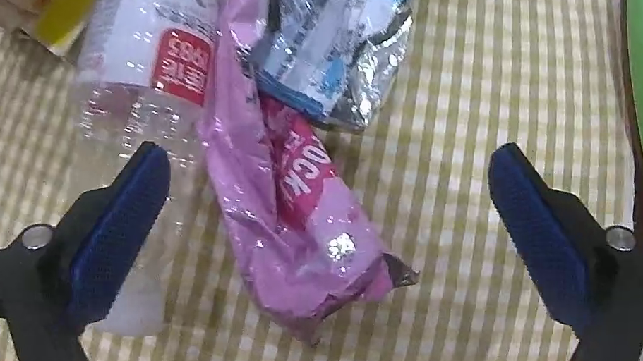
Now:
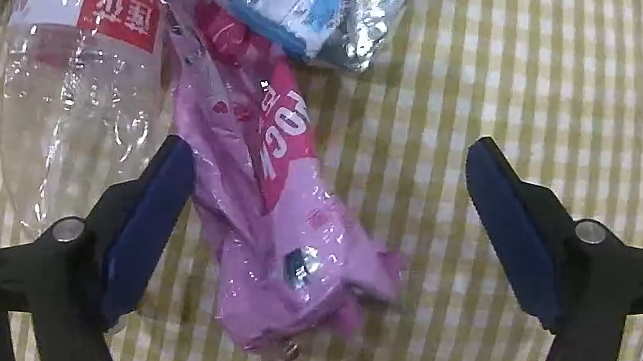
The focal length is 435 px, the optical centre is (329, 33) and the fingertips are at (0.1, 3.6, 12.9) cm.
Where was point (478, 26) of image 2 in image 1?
[450, 89]
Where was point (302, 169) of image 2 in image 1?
[334, 185]
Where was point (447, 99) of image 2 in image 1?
[424, 147]
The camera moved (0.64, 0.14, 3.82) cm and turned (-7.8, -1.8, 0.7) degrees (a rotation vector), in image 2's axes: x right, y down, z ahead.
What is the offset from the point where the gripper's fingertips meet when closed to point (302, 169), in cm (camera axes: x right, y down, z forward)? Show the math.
In image 1: (334, 185)
Lens distortion: too large to triangulate
Estimated depth ≈ 10.1 cm
Right of the camera ≈ -0.7 cm
Down from the camera ≈ 3.3 cm
Offset = (right, down, depth) − fingertips = (-0.7, 3.3, 10.1) − (0.1, 3.6, 12.9) = (-0.8, -0.3, -2.8) cm
Between the fingers? maybe
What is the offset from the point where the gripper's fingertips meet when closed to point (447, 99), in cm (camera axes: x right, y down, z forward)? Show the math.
In image 1: (424, 147)
Lens distortion: too large to triangulate
Estimated depth ≈ 13.6 cm
Right of the camera = (x − centre x) × depth / focal length = (447 − 329) × 13.6 / 435 = 3.7 cm
Down from the camera = (y − centre y) × depth / focal length = (99 − 33) × 13.6 / 435 = 2.1 cm
Offset = (right, down, depth) − fingertips = (3.7, 2.1, 13.6) − (0.1, 3.6, 12.9) = (3.6, -1.5, 0.7) cm
Between the fingers? maybe
